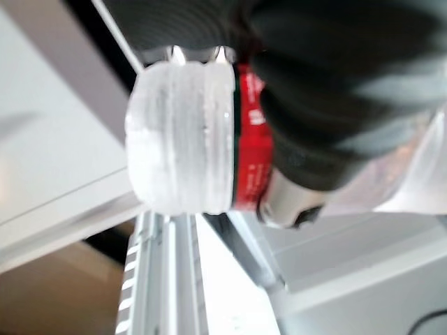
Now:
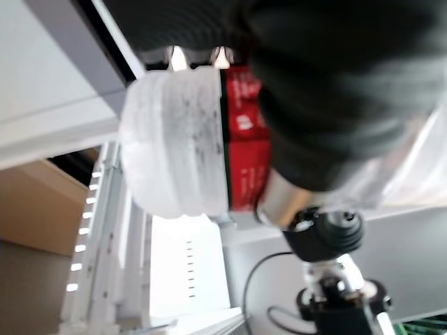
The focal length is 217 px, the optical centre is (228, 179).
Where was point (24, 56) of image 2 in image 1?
[64, 138]
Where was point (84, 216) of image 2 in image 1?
[123, 305]
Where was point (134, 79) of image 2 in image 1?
hidden
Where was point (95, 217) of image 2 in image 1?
[135, 306]
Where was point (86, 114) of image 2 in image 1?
[124, 187]
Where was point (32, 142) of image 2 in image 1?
[69, 225]
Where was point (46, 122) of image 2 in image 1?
[84, 202]
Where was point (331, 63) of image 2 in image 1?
on the gripper
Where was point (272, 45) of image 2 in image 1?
on the gripper
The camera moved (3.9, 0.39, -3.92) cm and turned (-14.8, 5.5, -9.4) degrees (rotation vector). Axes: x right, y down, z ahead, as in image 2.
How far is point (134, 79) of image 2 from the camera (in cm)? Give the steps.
Same point in image 1: hidden, so can't triangulate
Estimated depth ≈ 28.4 cm
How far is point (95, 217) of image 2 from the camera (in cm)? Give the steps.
Same point in image 1: (135, 306)
Lens distortion: small
Corrected for the turn = (135, 306) rotated by (14.8, -5.5, 9.4) degrees = (106, 227)
Parallax in x = 106 − 95 = 11 px
Pixels from centre = 106 − 228 = -122 px
Depth = (focal length × move right − pixels from centre × move ahead) / parallax = (217 × 3.9 − (-122) × (-3.92)) / 11 = (846.3 − 478.24) / 11 = 368.06 / 11 = 33.5 cm
